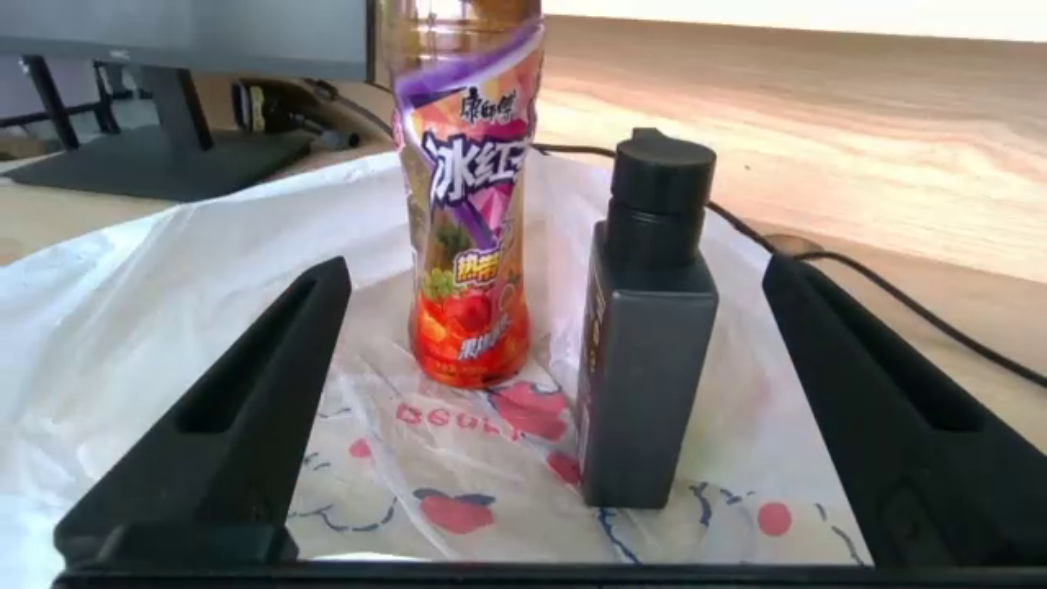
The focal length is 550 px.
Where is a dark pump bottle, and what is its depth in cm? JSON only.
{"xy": [651, 301], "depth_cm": 17.1}
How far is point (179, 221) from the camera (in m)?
0.241
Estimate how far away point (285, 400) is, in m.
0.090
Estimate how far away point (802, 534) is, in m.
0.178
